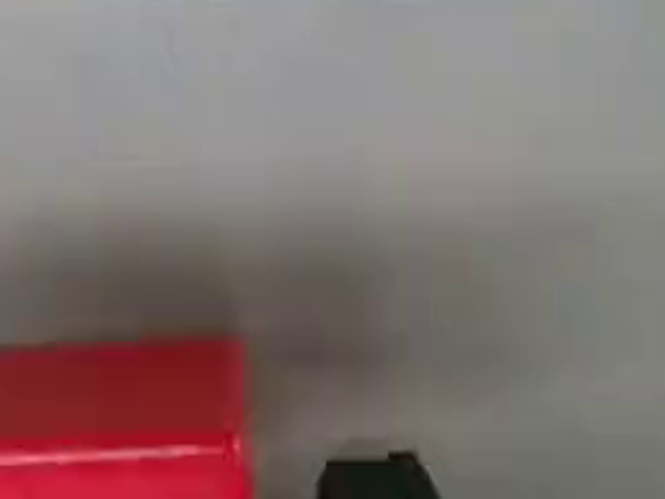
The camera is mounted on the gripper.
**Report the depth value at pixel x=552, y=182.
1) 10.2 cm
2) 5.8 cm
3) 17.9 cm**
3

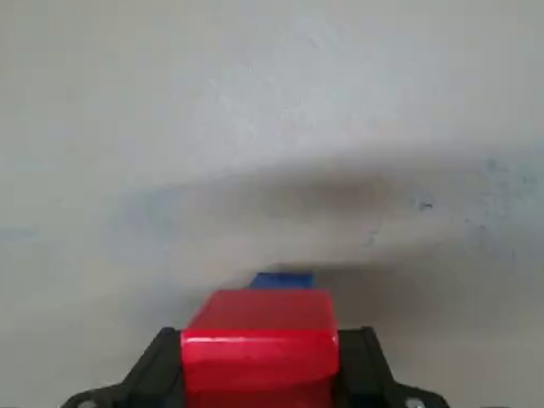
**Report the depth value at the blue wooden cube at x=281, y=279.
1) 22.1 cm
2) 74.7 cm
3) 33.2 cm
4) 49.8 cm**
1

